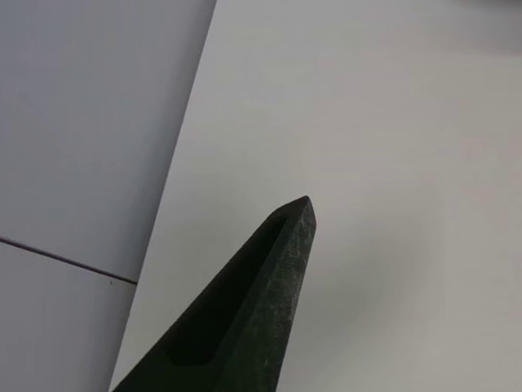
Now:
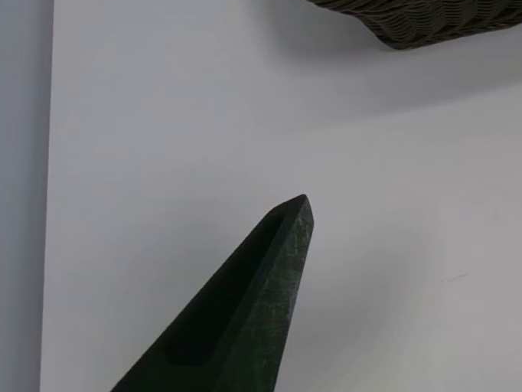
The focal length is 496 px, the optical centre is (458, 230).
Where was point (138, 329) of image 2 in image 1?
[256, 184]
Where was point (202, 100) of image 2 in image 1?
[359, 5]
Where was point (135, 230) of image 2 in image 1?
[274, 99]
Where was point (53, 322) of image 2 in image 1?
[182, 160]
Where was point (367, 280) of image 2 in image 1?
[478, 193]
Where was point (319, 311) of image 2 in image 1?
[428, 210]
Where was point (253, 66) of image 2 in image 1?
out of view
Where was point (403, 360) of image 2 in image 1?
[498, 271]
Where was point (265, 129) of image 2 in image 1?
[412, 42]
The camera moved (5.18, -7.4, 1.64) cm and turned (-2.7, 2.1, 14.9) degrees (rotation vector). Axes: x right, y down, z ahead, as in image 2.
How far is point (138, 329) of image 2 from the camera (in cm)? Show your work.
In image 1: (256, 184)
Lens distortion: small
With the camera's turn undone = (256, 184) rotated by (2.7, -2.1, -14.9) degrees = (226, 217)
Disparity in y = 217 - 329 = -112 px
Pixels from centre = 217 - 230 = -13 px
Depth = (focal length * move down - pixels from centre * move ahead) / disparity = (496 * (-7.4) - (-13) * 1.64) / (-112) = (-3670.4 - (-21.32)) / (-112) = -3649.08 / (-112) = 32.6 cm
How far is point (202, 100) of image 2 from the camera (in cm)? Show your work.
In image 1: (359, 5)
Lens distortion: small
With the camera's turn undone = (359, 5) rotated by (2.7, -2.1, -14.9) degrees = (278, 11)
Disparity in y = 11 - 100 = -89 px
Pixels from centre = 11 - 230 = -219 px
Depth = (focal length * move down - pixels from centre * move ahead) / disparity = (496 * (-7.4) - (-219) * 1.64) / (-89) = (-3670.4 - (-359.16)) / (-89) = -3311.24 / (-89) = 37.2 cm
